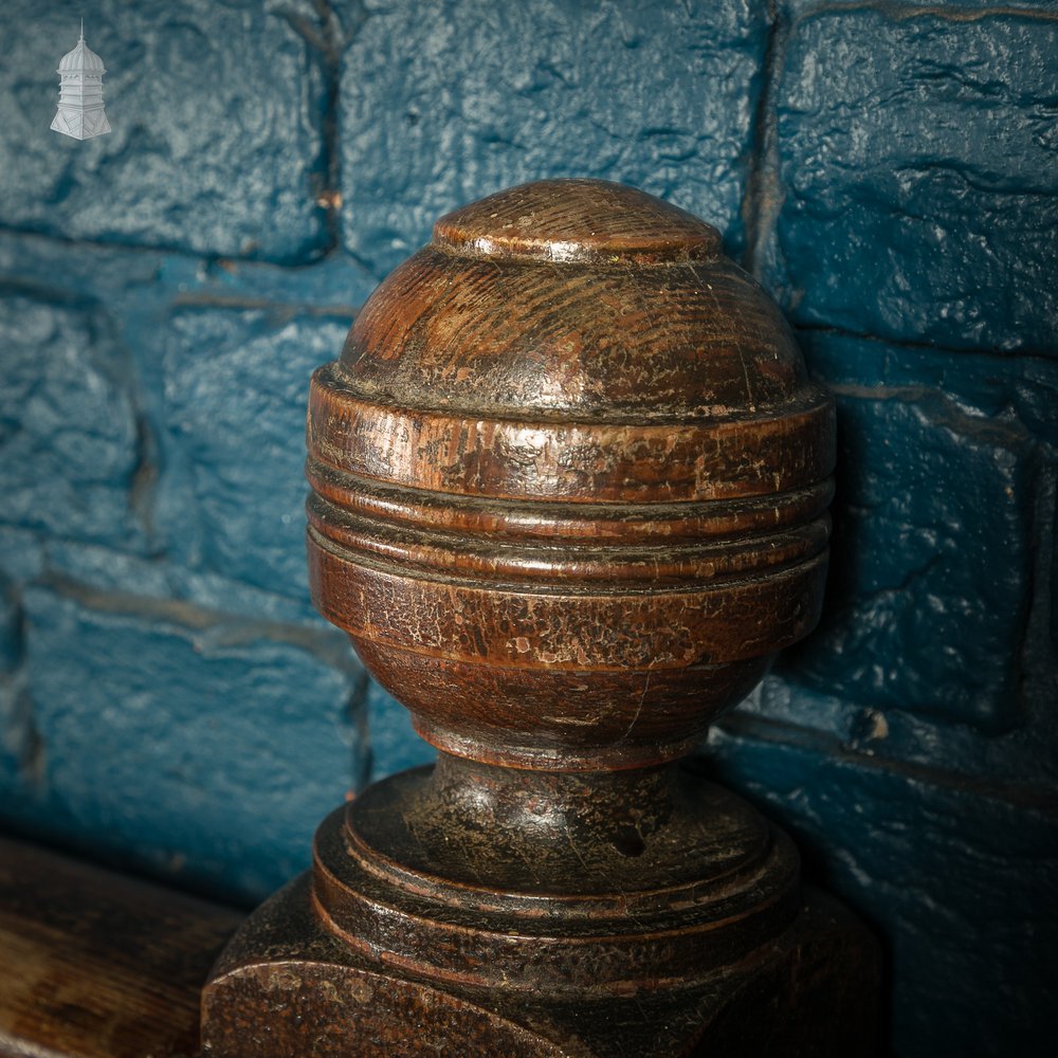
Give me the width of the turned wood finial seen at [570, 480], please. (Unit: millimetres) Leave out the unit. 97
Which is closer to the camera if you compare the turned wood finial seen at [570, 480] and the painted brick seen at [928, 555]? turned wood finial
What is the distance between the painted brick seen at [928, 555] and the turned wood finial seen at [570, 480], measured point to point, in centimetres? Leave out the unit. 12.1
